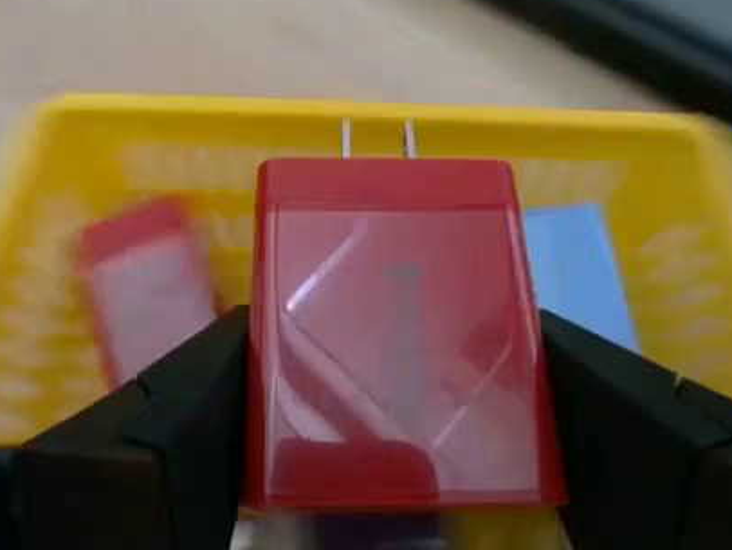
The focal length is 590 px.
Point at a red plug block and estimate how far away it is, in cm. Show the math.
Location: (402, 406)
Opposite edges: (404, 161), (404, 509)
Size in pixels = 509 - 161 = 348 px
Actual size ≈ 5.0 cm
Depth = focal length · actual size / size in pixels = 590 · 5.0 / 348 = 8.5 cm
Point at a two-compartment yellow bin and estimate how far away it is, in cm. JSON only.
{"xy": [2, 375], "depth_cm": 10.9}
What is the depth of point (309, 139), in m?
0.120
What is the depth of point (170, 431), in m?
0.062
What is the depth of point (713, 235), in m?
0.106
